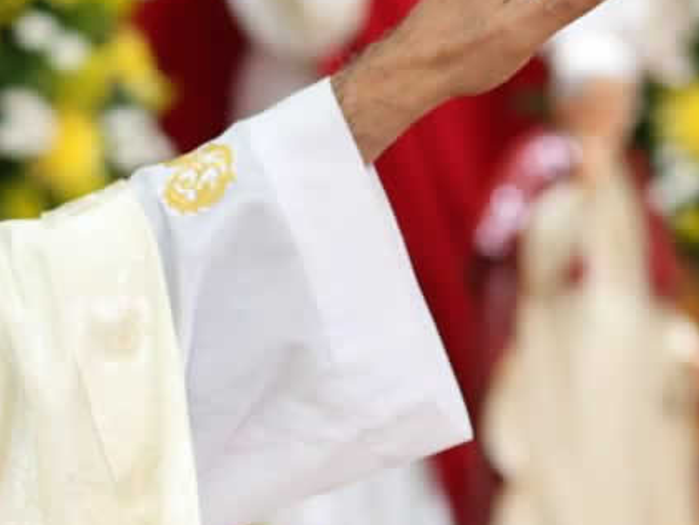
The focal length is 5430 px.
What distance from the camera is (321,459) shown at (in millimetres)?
4353

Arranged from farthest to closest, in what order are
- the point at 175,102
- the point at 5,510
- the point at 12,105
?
the point at 175,102 → the point at 12,105 → the point at 5,510

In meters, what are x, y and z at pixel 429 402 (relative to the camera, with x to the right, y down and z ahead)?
(0.06, 0.11, 4.35)

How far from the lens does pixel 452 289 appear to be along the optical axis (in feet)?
33.2

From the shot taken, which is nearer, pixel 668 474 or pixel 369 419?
pixel 369 419

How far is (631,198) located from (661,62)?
37cm

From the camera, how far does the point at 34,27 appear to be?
28.7ft

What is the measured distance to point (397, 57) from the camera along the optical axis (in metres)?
4.26

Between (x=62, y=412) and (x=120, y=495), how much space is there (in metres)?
0.08

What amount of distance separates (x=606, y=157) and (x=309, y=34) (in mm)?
873

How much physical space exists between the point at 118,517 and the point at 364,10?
5544 mm

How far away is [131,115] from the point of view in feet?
29.7

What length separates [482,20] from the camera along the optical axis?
4.17 meters

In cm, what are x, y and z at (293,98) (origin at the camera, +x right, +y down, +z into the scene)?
(-5, -13, 442)

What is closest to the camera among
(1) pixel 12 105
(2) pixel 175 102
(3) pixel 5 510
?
(3) pixel 5 510

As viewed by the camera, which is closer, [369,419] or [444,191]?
[369,419]

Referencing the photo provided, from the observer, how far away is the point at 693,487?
10.4m

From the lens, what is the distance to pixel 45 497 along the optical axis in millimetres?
4183

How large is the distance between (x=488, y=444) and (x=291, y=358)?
5.74 meters

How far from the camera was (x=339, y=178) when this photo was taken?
434 centimetres

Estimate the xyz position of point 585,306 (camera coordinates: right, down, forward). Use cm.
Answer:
(44, 8, 1012)

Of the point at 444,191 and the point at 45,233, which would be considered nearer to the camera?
the point at 45,233

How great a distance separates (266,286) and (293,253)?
5cm
